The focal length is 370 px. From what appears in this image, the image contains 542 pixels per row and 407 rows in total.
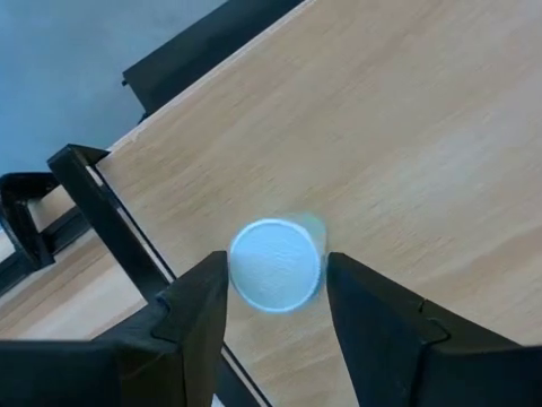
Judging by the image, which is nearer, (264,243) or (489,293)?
(264,243)

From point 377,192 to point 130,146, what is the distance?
11.2cm

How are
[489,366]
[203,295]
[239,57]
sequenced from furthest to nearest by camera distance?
[239,57] → [203,295] → [489,366]

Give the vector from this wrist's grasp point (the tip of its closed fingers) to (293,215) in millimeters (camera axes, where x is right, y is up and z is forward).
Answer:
(5, 15, 55)

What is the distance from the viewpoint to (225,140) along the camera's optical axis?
162 mm

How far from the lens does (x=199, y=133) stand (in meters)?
0.162

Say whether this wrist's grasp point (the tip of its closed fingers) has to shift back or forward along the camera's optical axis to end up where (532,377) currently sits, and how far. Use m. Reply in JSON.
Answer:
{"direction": "back", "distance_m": 0.069}

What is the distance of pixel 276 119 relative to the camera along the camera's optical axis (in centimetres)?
16.2

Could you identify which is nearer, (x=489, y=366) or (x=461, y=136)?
(x=489, y=366)

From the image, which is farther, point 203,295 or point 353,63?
point 353,63

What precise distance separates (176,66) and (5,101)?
820mm

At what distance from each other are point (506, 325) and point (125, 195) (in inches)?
7.12

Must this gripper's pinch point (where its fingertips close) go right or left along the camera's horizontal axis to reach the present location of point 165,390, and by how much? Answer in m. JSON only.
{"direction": "left", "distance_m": 0.019}

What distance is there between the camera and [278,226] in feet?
0.330

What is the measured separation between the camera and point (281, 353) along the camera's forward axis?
0.166 m

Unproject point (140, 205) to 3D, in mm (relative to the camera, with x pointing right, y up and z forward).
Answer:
(-59, -1, 163)

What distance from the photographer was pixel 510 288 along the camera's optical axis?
167mm

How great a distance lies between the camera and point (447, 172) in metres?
0.164

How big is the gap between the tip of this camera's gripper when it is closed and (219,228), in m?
0.061

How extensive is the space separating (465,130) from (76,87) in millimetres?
1203

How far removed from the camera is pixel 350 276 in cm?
8.8

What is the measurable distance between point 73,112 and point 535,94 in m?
1.207

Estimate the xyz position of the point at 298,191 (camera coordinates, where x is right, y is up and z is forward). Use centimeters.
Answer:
(1.2, 0.5, 16.4)

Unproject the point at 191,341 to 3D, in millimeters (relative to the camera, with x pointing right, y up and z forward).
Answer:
(-14, -24, 62)

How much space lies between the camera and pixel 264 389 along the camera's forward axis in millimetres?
166

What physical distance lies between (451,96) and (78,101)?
1.184 m

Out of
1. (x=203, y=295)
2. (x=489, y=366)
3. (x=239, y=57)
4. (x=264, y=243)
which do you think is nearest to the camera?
(x=489, y=366)
